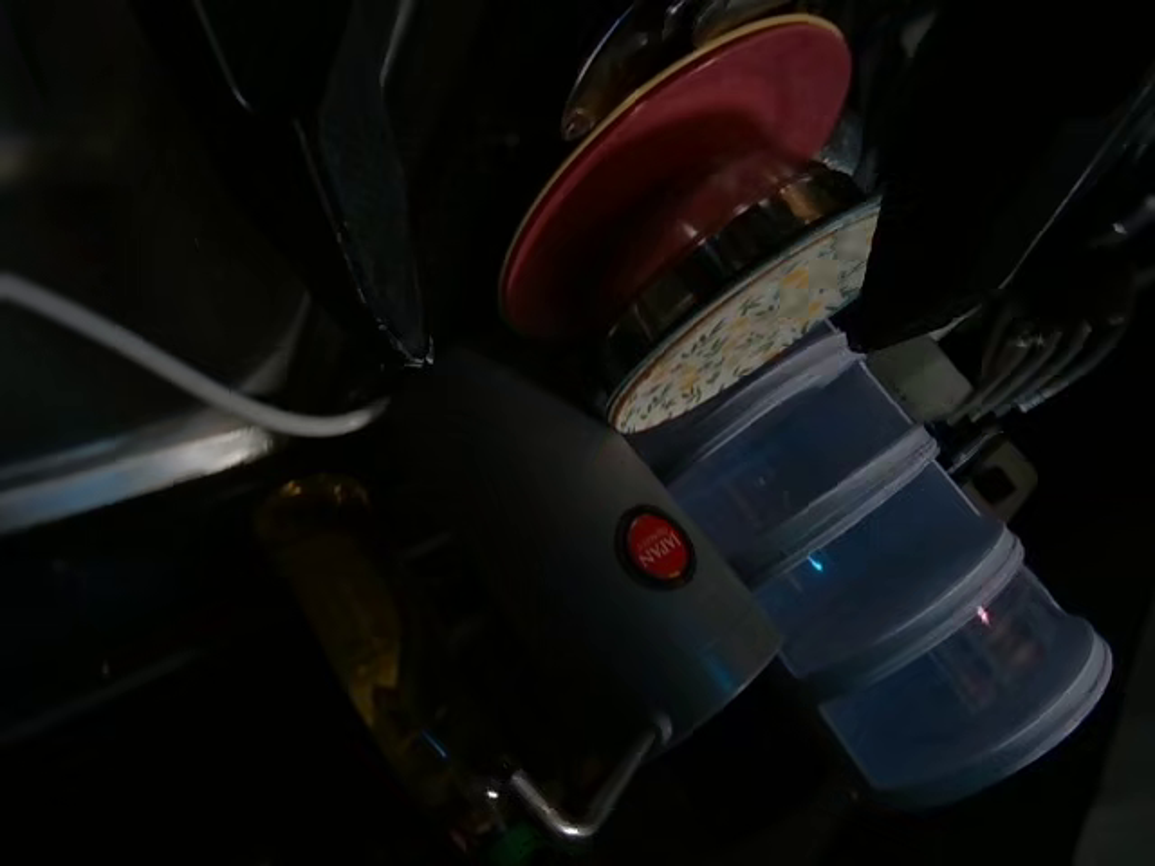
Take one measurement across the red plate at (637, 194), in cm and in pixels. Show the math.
Real size ~ 19.7 cm
Edges: (502, 307), (836, 31)
Apparent size = sqrt((836 - 502)**2 + (307 - 31)**2) = 433 px
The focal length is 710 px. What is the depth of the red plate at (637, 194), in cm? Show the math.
Distance from the camera = focal length * real size / apparent size = 710 * 19.7 / 433 = 32.3 cm
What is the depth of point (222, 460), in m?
0.414
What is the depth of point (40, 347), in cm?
37.3
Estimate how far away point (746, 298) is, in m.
0.342
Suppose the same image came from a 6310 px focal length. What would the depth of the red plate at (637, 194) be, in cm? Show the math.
Distance from the camera = focal length * real size / apparent size = 6310 * 19.7 / 433 = 287.1 cm
